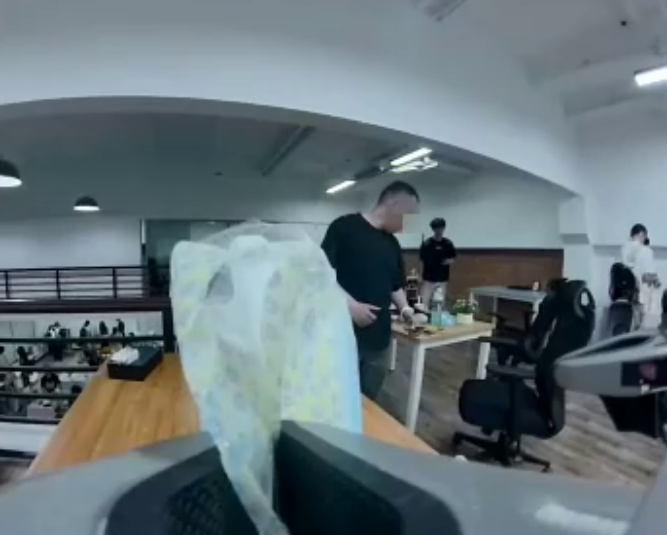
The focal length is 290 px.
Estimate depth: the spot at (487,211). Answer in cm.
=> 538.5 centimeters.
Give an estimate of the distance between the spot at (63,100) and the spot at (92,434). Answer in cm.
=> 172.3 centimeters.
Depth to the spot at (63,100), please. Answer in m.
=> 1.091 meters.
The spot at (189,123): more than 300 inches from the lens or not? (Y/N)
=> N.
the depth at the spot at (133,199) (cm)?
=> 598.1 centimeters.
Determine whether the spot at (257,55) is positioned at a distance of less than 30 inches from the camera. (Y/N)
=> N.
